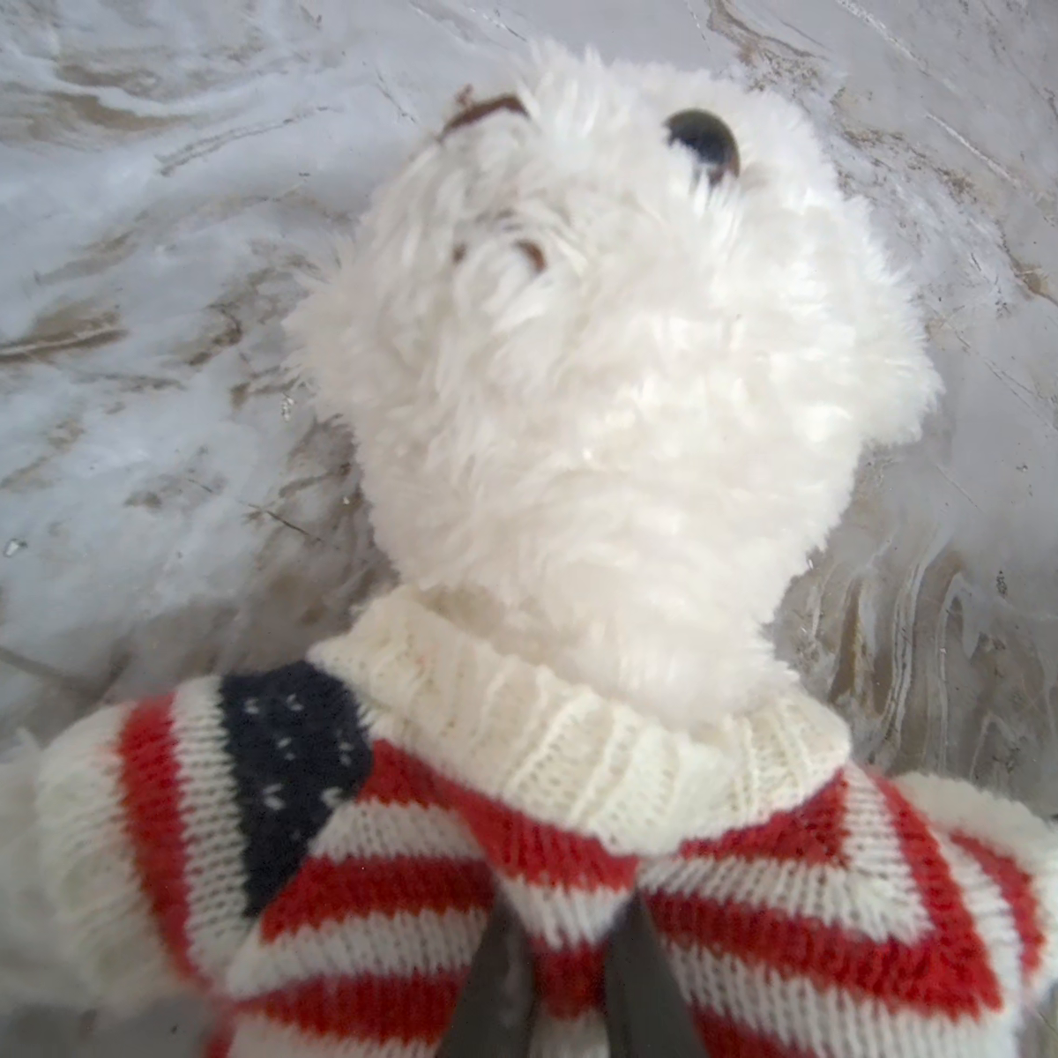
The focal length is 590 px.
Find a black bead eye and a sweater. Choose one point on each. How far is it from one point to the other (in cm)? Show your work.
Black bead eye: pixel (696, 130), depth ≈ 9.6 cm
Sweater: pixel (291, 824), depth ≈ 8.5 cm
Gap in the image plane ≈ 11.7 cm
Depth gap = 9.6 - 8.5 = 1.1 cm
Total distance = √(gap in the image plane² + depth gap²) = √(11.7² + 1.1²) = 11.8 cm
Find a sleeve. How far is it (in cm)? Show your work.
Pixel: (191, 787)
Opposite edges: (45, 887), (362, 783)
Apparent size = √((362 - 45)² + (887 - 783)²) = 334 px
Real size ≈ 4.5 cm
Depth = focal length × real size / apparent size = 590 × 4.5 / 334 = 7.9 cm
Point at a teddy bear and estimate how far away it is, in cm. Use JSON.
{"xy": [608, 336], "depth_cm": 8.5}
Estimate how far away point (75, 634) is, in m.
0.128
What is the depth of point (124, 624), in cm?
13.2
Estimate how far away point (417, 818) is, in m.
0.084
